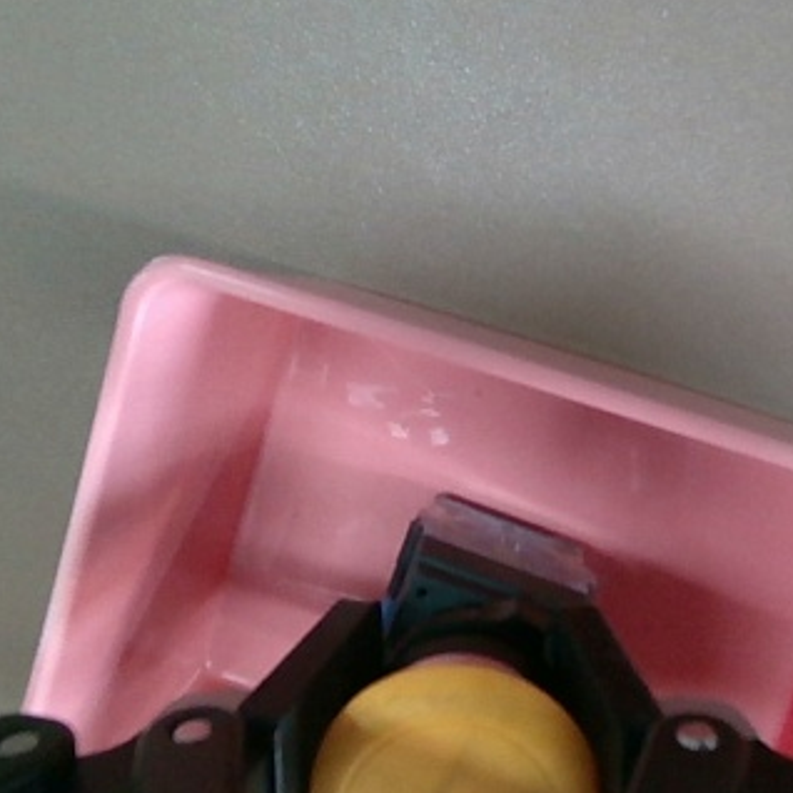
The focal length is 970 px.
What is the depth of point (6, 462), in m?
0.210
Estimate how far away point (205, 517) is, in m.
0.184
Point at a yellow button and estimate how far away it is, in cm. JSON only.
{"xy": [457, 776], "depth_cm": 12.3}
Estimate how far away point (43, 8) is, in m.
0.198
